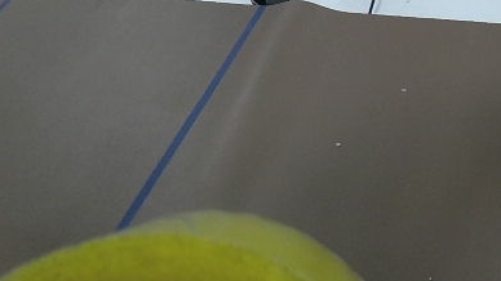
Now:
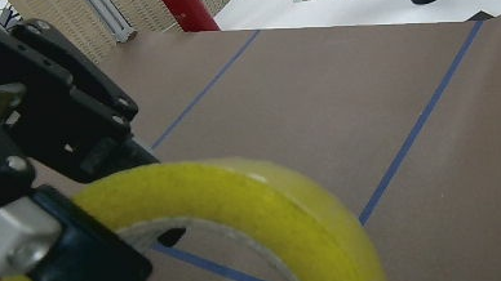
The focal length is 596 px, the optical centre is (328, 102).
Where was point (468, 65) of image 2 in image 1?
[244, 58]
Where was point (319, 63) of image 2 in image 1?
[85, 39]
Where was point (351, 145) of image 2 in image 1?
[110, 146]
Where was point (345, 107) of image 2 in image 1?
[108, 98]
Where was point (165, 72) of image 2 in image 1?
out of view
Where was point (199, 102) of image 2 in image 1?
out of view
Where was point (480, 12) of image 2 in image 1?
out of view
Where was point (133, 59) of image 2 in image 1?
out of view
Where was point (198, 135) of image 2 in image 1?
out of view
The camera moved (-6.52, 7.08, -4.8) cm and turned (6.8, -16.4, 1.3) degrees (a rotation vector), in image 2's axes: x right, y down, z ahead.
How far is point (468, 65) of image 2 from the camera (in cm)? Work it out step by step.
In image 1: (244, 58)
Lens distortion: small
With the camera's turn undone = (244, 58) rotated by (-6.8, 16.4, -1.3) degrees = (416, 129)
Shift in y = 129 − 65 = 64 px
Pixels from centre = 129 − 102 = 27 px
Depth = (focal length × move down − pixels from centre × move ahead) / shift = (596 × 7.08 − 27 × (-4.8)) / 64 = (4219.68 − (-129.6)) / 64 = 4349.28 / 64 = 68.0 cm
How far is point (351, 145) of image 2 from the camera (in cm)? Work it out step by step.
In image 1: (110, 146)
Lens distortion: small
With the camera's turn undone = (110, 146) rotated by (-6.8, 16.4, -1.3) degrees = (290, 217)
Shift in y = 217 − 145 = 72 px
Pixels from centre = 217 − 102 = 115 px
Depth = (focal length × move down − pixels from centre × move ahead) / shift = (596 × 7.08 − 115 × (-4.8)) / 72 = (4219.68 − (-552)) / 72 = 4771.68 / 72 = 66.3 cm
